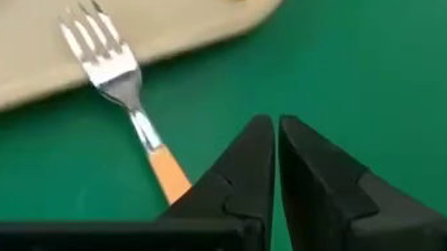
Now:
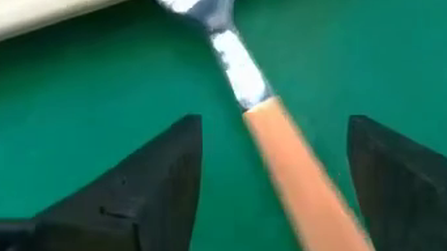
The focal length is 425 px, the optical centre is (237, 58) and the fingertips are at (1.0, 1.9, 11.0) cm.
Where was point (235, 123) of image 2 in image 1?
[146, 170]
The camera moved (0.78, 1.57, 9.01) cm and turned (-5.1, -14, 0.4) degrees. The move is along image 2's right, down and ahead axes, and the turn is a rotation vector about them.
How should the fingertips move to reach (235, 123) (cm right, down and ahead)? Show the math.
Match in image 1: (146, 170)
Lens distortion: small, but the point shifts too little to triangulate reliably
Depth by eye ≈ 16.5 cm
Right of the camera = (x - centre x) · depth / focal length = (235 - 237) · 16.5 / 425 = -0.1 cm
Down from the camera = (y - centre y) · depth / focal length = (123 - 58) · 16.5 / 425 = 2.5 cm
From the fingertips = (right, down, depth) - fingertips = (-0.1, 2.5, 16.5) - (1.0, 1.9, 11.0) = (-1.1, 0.6, 5.5) cm
Between the fingers? no
